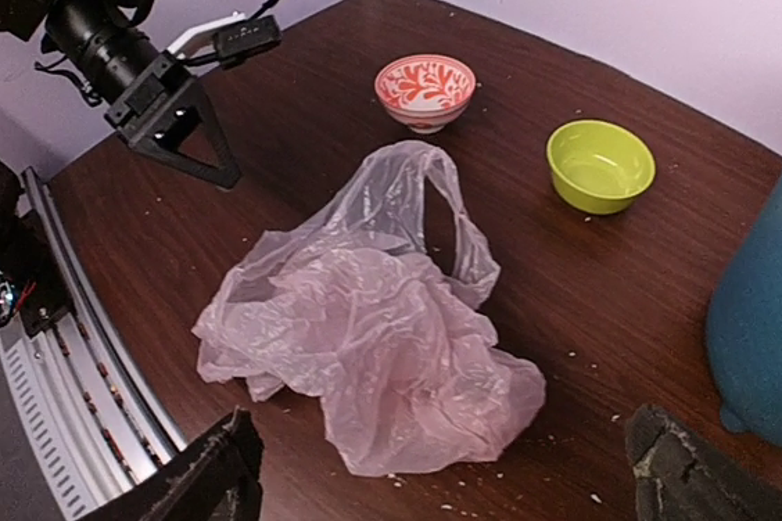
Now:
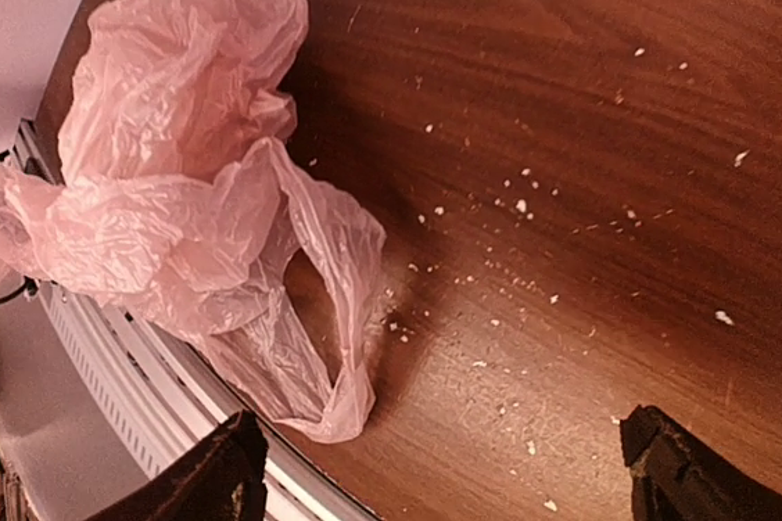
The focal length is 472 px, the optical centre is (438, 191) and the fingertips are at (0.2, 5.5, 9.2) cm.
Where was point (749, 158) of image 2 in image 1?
[619, 418]
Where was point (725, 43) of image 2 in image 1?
[619, 358]
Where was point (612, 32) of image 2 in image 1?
[559, 340]
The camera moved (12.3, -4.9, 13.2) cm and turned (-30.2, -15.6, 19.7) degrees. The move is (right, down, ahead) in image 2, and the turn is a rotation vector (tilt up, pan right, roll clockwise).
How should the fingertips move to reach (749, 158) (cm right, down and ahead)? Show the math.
Same point in image 1: (619, 418)
Lens distortion: too large to triangulate
Estimated depth ≈ 17.3 cm
Right of the camera ≈ 13.5 cm
Down from the camera ≈ -1.4 cm
Offset = (right, down, depth) - fingertips = (13.5, -1.4, 17.3) - (0.2, 5.5, 9.2) = (13.3, -6.9, 8.1) cm
Is that point where the fingertips would close? no
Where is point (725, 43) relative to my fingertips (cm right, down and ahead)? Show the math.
Same point in image 1: (619, 358)
Lens distortion: too large to triangulate
Estimated depth ≈ 18.2 cm
Right of the camera ≈ 13.3 cm
Down from the camera ≈ -6.8 cm
Offset = (right, down, depth) - fingertips = (13.3, -6.8, 18.2) - (0.2, 5.5, 9.2) = (13.1, -12.3, 9.0) cm
Is that point where the fingertips would close? no
